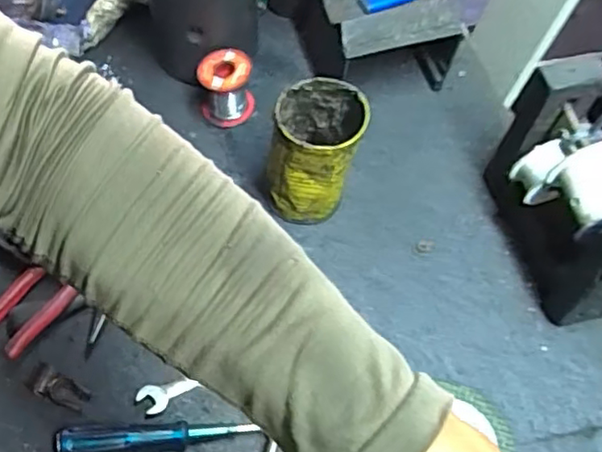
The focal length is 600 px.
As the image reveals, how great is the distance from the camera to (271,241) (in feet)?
0.799

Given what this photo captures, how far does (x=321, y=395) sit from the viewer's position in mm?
214

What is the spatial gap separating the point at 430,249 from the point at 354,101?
0.513 ft

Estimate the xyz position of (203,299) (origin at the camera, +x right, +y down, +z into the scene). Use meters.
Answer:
(-0.037, 0.028, 0.226)

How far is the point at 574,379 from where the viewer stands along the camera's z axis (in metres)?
0.554

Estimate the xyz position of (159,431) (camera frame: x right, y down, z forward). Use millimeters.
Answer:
(-113, 165, 457)

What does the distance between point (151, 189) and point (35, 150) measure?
0.049 m

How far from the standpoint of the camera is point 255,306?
0.227 m

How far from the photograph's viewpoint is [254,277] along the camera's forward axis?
0.763ft

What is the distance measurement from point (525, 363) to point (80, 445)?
385 mm

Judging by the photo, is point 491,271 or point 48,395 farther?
point 491,271

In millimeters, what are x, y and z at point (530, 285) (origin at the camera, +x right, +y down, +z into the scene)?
(199, 58, 594)

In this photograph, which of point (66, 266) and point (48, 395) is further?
point (48, 395)

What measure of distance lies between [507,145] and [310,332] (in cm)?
42.5

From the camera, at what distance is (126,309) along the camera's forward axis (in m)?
0.239

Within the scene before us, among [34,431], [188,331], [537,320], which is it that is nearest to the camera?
[188,331]

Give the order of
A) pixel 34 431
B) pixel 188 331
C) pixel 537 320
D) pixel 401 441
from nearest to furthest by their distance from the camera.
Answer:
pixel 401 441 → pixel 188 331 → pixel 34 431 → pixel 537 320

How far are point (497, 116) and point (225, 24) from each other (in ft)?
0.963

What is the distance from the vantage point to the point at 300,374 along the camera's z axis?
217 millimetres

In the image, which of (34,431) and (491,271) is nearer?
(34,431)

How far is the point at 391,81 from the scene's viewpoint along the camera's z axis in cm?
72.2

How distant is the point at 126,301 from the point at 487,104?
21.93 inches

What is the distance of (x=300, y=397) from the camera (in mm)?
217
